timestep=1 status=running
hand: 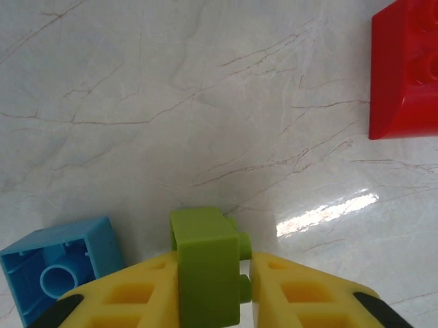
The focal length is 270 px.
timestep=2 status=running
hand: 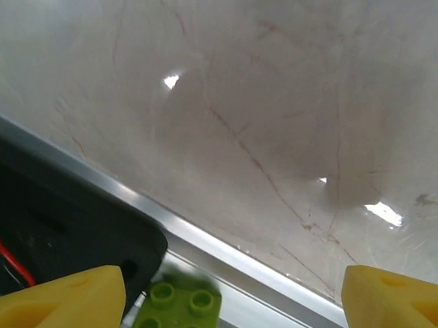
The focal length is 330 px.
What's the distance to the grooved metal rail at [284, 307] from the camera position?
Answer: approx. 13.3 cm
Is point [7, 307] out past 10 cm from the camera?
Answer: no
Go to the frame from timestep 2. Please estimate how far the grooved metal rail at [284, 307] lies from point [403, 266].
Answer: approx. 4.9 cm
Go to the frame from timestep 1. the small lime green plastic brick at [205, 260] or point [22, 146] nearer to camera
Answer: the small lime green plastic brick at [205, 260]
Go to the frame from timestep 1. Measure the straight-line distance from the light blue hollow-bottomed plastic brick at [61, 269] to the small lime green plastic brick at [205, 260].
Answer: approx. 5.3 cm
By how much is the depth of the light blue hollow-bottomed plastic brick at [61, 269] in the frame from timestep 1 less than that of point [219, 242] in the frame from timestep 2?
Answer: 3.0 cm
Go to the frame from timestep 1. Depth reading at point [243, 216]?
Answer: approx. 11.3 cm
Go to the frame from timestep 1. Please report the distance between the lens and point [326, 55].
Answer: approx. 10.3 cm
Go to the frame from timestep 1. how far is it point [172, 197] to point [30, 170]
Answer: approx. 5.9 cm
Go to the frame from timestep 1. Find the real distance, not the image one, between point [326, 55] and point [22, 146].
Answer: approx. 12.6 cm
